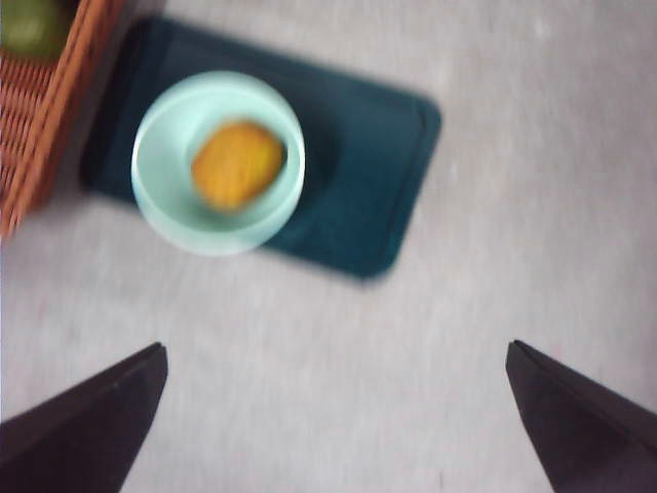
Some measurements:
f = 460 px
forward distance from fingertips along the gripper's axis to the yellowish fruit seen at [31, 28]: 26.1 cm
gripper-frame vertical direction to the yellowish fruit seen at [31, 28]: up
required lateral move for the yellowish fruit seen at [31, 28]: left
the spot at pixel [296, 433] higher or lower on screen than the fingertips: lower
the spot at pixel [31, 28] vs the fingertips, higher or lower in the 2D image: higher
